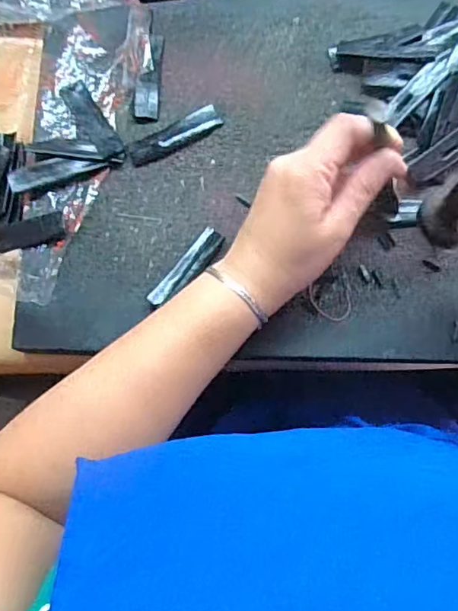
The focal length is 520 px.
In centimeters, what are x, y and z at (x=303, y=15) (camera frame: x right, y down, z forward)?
(5.8, -22.5, 41.6)

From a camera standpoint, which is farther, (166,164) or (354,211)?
(166,164)

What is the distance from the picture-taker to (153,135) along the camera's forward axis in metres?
0.401

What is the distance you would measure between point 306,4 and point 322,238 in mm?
220

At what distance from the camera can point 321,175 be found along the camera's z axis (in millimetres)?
303

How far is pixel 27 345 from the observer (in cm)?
37.6

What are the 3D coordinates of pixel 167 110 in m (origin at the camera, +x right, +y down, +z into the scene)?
(-0.046, -0.148, 0.406)

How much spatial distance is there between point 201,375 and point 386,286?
0.486ft

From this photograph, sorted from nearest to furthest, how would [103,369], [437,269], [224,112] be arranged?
1. [103,369]
2. [437,269]
3. [224,112]

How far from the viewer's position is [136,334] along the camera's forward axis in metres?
0.328

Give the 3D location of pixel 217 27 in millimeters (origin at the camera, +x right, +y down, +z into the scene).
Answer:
(-9, -216, 420)

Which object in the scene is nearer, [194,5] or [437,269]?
[437,269]

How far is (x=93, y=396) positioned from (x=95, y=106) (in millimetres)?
229

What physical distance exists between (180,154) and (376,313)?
0.615 ft

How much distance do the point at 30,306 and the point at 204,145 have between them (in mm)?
174

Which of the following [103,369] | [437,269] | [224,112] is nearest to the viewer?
[103,369]

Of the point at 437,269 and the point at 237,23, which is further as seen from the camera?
the point at 237,23

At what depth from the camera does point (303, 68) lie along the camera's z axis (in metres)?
0.407

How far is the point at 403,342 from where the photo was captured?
359 mm

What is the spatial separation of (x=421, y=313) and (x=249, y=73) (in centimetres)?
22.5

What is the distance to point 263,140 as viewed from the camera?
39.7cm

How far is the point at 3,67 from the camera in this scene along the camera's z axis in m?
0.446

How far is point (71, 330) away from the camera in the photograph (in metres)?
0.377
